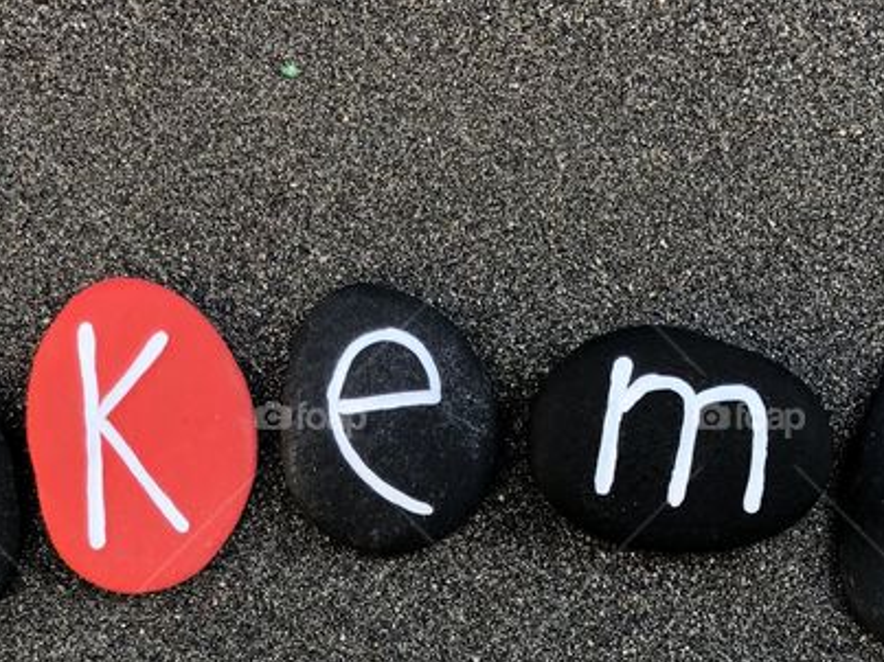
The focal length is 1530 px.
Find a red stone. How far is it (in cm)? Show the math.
Location: (145, 426)
Edges: (126, 279), (150, 590)
Size in the image = sqrt((150 - 126)**2 + (590 - 279)**2) = 312 px
Physical size ~ 5.0 cm
Depth = focal length * physical size / size in the image = 1530 * 5.0 / 312 = 24.5 cm
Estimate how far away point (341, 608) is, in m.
0.250
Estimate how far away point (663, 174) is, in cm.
25.3
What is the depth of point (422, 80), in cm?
25.1
